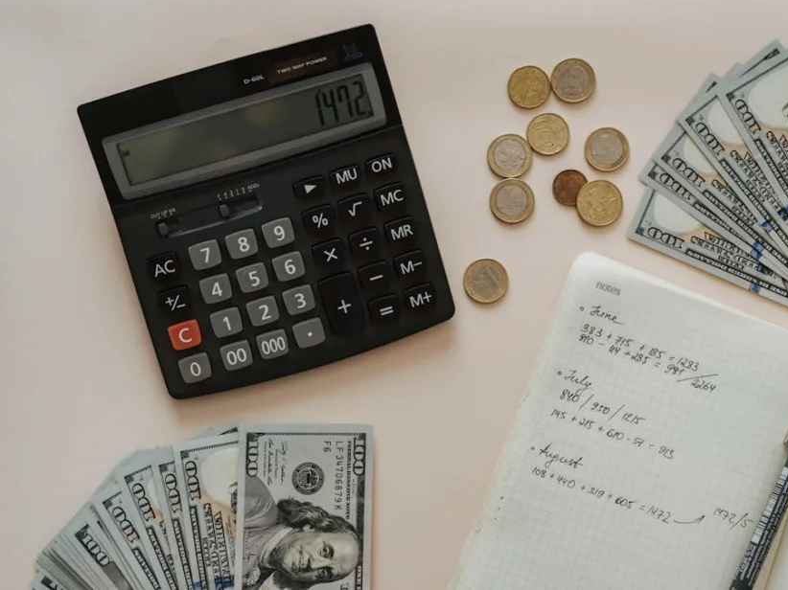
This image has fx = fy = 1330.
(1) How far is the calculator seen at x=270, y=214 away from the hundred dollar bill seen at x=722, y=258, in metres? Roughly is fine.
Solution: 0.23 metres
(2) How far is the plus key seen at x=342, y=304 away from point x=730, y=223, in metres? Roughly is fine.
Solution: 0.20 metres
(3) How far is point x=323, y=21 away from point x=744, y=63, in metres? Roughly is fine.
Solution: 0.21 metres
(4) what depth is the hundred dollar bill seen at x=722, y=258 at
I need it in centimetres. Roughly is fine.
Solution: 68 centimetres
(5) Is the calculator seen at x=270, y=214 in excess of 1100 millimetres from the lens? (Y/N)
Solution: N
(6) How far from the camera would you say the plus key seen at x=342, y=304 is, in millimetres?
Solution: 657 millimetres
